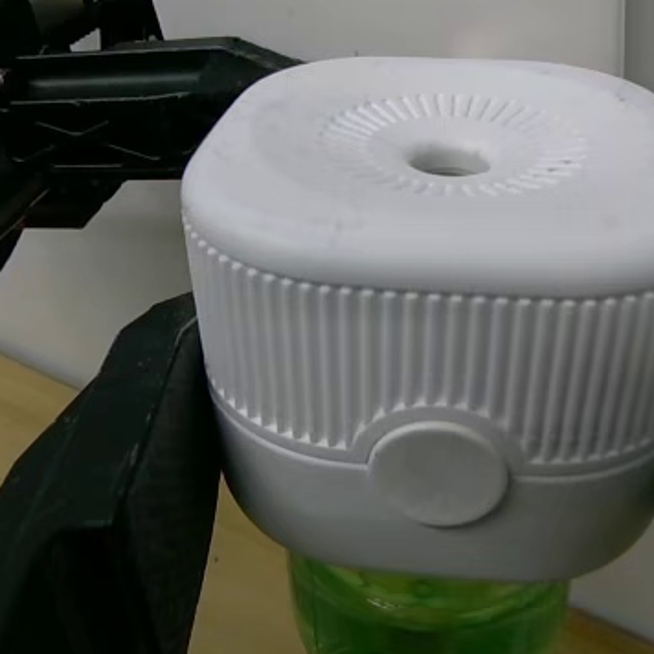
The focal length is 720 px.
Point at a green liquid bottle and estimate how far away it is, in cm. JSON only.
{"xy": [419, 601], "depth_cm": 8.2}
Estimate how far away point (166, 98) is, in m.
0.121
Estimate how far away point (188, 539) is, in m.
0.072
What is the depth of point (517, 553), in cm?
7.2
